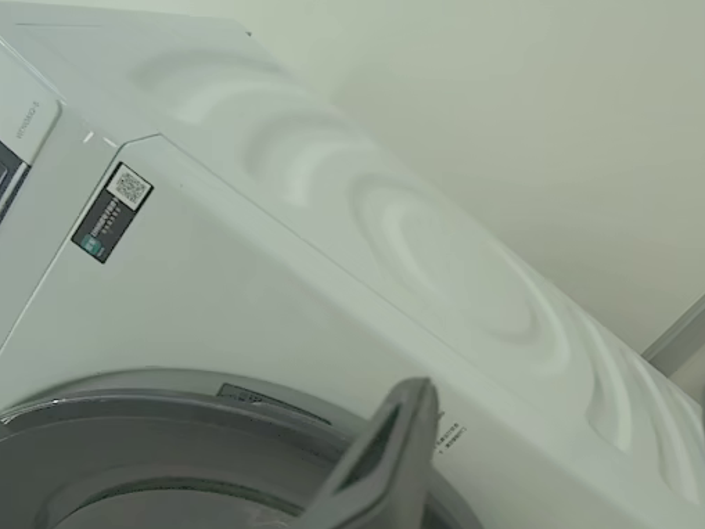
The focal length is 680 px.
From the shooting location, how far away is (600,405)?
0.620m

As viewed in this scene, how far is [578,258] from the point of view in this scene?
3.352ft

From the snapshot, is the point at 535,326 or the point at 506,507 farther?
the point at 535,326

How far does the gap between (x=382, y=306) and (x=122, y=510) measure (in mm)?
254

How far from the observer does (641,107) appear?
3.093 ft

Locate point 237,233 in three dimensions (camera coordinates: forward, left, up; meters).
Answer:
(0.460, 0.066, 0.017)

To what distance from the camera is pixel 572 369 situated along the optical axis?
0.657 metres

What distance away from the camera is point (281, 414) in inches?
18.51

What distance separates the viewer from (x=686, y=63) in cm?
91.4

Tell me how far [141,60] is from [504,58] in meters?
0.522

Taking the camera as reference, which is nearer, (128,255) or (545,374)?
(128,255)

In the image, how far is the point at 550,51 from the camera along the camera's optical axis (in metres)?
0.944

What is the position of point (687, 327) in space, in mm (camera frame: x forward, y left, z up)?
(1066, -551, -93)

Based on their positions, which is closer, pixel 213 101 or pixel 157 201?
pixel 157 201

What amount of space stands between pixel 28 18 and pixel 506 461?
0.416 metres

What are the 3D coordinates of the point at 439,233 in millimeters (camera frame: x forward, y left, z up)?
(728, -89, 33)

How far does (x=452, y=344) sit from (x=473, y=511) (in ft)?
0.413

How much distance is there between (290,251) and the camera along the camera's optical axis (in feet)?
1.554

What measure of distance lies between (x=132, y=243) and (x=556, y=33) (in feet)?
2.213

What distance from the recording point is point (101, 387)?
50.8 centimetres

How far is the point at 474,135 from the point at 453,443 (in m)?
0.612
